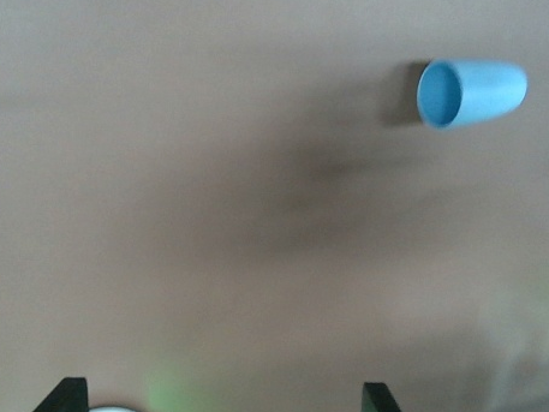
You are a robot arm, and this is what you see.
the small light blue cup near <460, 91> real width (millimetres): 73
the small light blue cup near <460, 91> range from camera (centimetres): 53.2
